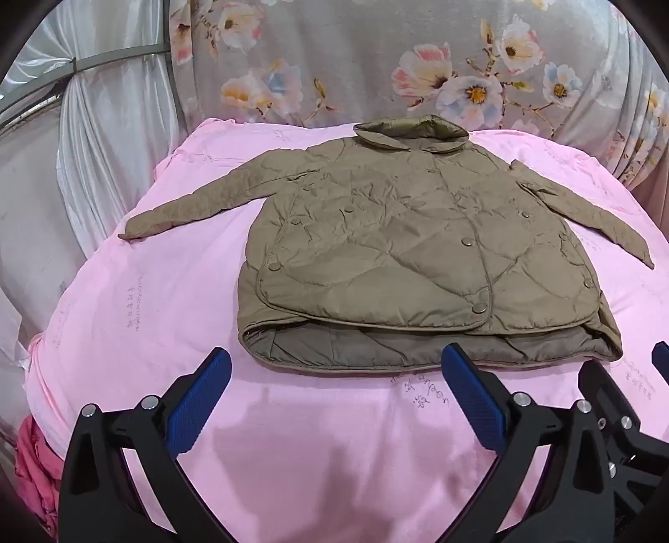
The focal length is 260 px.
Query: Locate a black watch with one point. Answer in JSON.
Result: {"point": null}
Query: How much distance separates the camera from the grey floral cloth near (376, 62)? I need it in centimetres. Answer in JSON.
Result: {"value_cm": 51.3}
Query: Find a pink sheet and give the pixel. Answer in JSON.
Result: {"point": [318, 434]}
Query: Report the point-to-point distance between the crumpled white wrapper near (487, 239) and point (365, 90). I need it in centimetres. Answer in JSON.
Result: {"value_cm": null}
